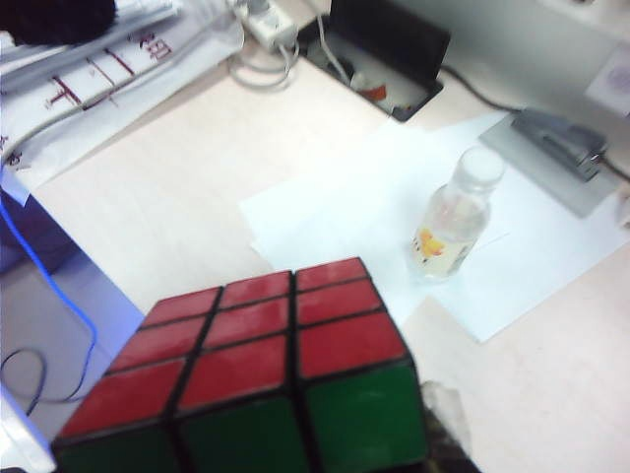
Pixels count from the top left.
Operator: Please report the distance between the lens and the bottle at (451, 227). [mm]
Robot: About 456 mm
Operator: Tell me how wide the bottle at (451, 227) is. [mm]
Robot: About 61 mm
